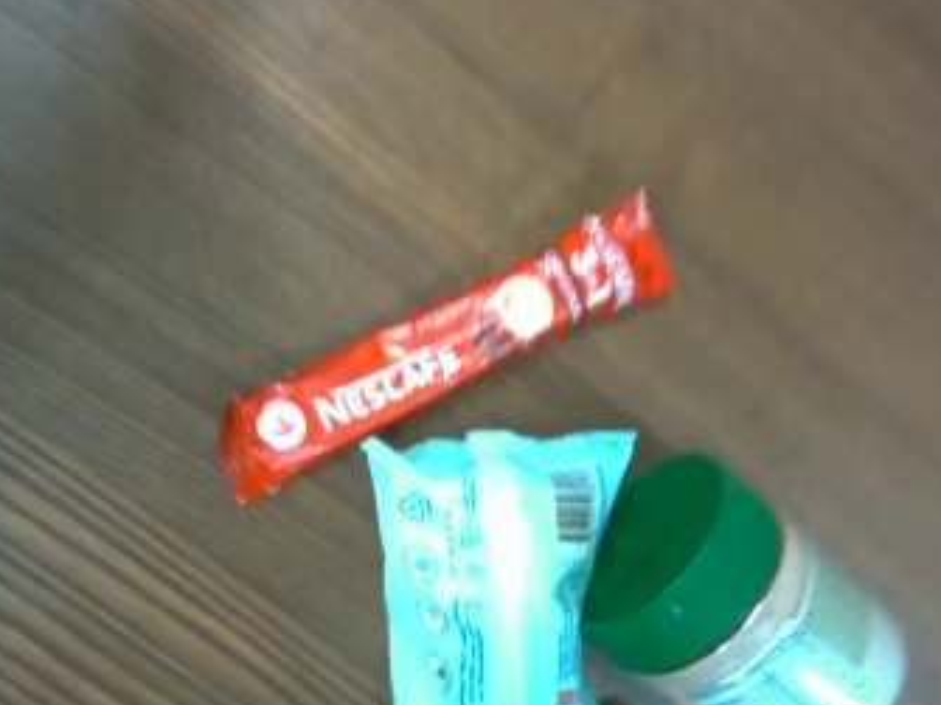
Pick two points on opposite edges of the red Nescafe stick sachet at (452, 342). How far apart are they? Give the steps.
Physical size ≈ 15.4 cm
Opposite edges: (222, 459), (658, 239)
Apparent size = √((658 − 222)² + (459 − 239)²) = 488 px
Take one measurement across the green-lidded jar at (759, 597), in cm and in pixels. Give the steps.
Physical size ≈ 5.8 cm
Opposite edges: (670, 696), (808, 543)
Apparent size = √((808 − 670)² + (696 − 543)²) = 206 px
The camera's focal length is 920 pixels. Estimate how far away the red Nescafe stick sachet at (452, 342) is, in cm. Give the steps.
Distance = focal length × physical size / apparent size = 920 × 15.4 / 488 = 29.0 cm
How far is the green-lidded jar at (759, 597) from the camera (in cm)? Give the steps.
Distance = focal length × physical size / apparent size = 920 × 5.8 / 206 = 25.9 cm
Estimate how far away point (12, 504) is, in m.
0.278
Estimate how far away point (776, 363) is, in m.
0.312
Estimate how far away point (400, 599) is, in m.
0.286
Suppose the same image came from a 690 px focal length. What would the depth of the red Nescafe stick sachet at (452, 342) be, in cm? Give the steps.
Distance = focal length × physical size / apparent size = 690 × 15.4 / 488 = 21.8 cm
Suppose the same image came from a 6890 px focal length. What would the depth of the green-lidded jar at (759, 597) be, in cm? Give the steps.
Distance = focal length × physical size / apparent size = 6890 × 5.8 / 206 = 194.0 cm
